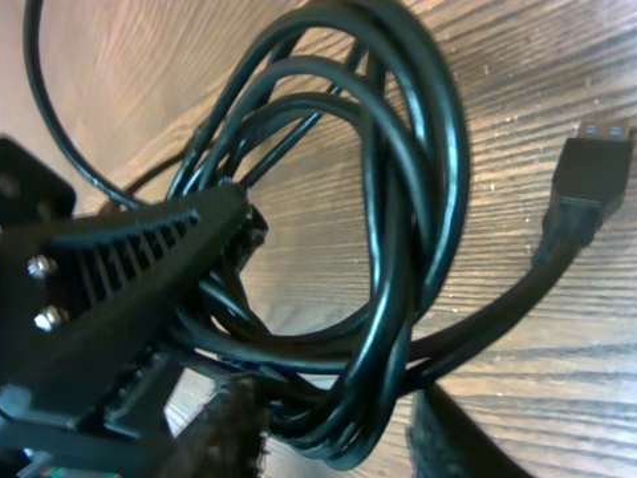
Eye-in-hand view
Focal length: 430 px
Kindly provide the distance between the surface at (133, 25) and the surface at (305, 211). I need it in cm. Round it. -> 27 cm
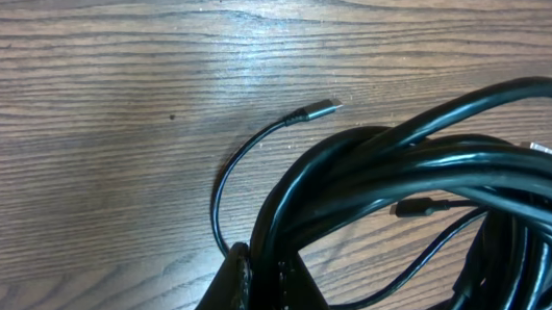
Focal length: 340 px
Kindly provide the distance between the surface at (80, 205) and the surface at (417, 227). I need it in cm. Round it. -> 25 cm
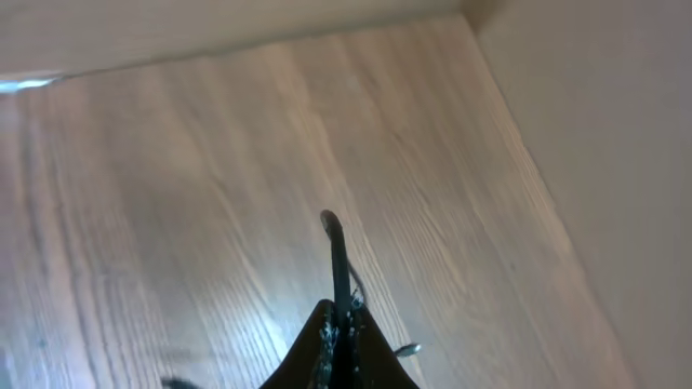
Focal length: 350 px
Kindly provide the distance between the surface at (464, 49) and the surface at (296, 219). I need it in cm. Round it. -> 47 cm
